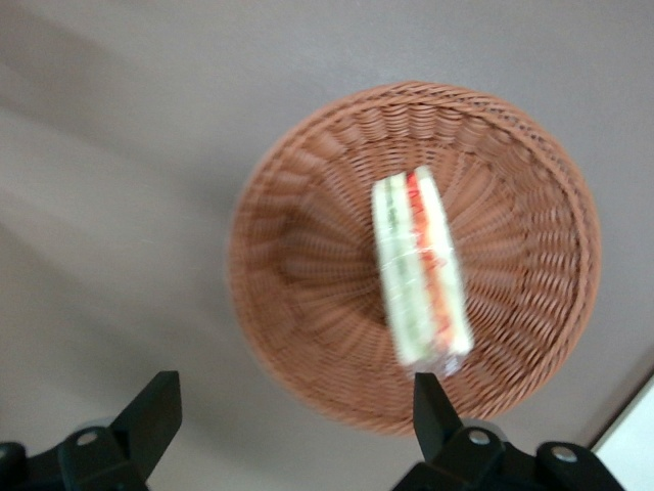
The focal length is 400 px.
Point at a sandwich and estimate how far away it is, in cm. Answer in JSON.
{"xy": [421, 270], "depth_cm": 26.7}
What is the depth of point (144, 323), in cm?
40.8
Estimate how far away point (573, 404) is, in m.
0.395
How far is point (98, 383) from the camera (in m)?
0.429
